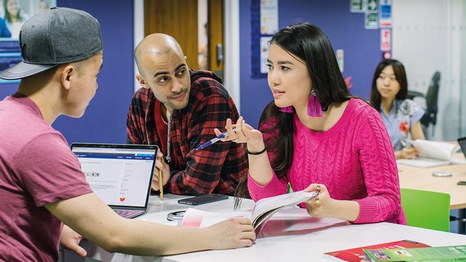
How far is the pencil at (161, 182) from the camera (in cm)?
265.4
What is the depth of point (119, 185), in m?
2.486
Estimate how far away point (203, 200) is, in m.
2.637
